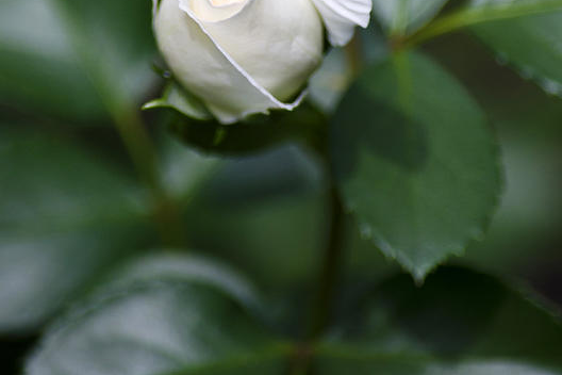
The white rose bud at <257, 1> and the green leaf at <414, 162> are 3.8cm apart.
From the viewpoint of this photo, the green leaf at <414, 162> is 21.5cm away.
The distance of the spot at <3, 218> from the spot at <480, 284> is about 9.6cm.
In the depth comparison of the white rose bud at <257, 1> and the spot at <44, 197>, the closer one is the white rose bud at <257, 1>.
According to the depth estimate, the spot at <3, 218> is 28.0cm from the camera.
